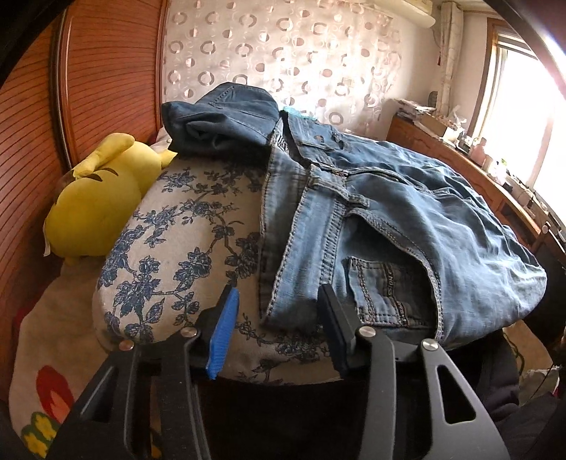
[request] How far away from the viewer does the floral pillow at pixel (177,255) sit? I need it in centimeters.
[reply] 14.5 centimeters
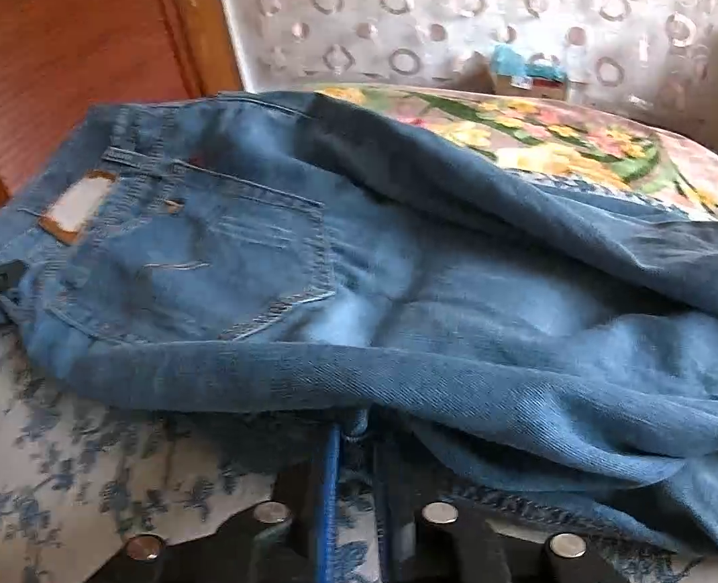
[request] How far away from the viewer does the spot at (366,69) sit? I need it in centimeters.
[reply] 172.0 centimeters
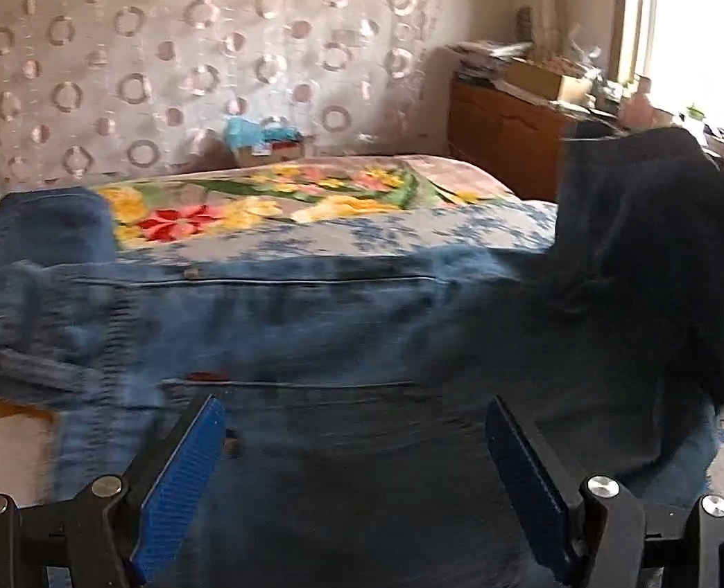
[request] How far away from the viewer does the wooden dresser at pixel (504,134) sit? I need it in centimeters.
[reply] 172.0 centimeters
